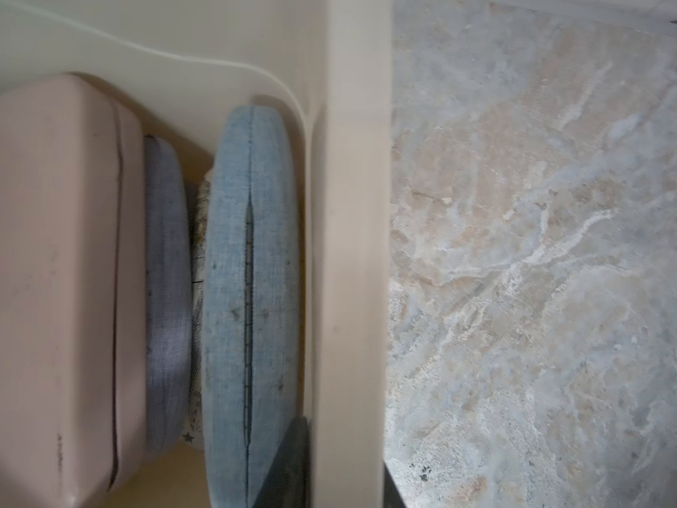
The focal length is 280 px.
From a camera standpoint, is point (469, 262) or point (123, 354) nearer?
point (123, 354)

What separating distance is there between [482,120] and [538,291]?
0.142 metres

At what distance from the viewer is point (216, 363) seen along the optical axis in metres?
0.092

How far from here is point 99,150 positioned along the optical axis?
0.101 metres

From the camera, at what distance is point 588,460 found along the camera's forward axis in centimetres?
23.5

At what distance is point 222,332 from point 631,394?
330mm

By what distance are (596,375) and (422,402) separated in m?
0.148

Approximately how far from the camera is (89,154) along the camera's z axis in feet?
0.324

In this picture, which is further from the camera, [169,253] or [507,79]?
[507,79]

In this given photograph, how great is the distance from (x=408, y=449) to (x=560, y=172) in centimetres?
24.8

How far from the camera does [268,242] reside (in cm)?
9.8

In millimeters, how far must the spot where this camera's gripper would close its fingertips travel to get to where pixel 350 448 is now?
42

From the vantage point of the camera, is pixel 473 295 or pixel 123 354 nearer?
pixel 123 354

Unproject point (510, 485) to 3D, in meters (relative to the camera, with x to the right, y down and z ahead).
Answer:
(0.138, 0.174, 0.227)

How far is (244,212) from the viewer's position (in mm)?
98

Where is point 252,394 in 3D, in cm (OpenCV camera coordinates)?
(-2.9, 4.4, 9.1)

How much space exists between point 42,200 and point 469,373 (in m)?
0.273

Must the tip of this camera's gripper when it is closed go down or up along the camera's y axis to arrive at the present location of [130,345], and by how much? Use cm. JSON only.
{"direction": "up", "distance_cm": 2.2}

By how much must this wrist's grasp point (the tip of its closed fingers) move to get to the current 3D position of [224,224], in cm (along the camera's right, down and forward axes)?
(-3.5, -6.4, 0.5)

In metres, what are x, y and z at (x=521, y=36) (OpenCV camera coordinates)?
(0.155, -0.173, 0.259)

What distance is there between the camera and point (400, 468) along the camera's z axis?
219mm

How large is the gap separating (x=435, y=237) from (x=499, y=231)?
2.16 inches

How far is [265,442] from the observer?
0.091m

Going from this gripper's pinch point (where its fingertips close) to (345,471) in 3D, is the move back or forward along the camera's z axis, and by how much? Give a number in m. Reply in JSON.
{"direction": "back", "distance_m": 0.038}

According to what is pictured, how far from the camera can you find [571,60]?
0.859 feet
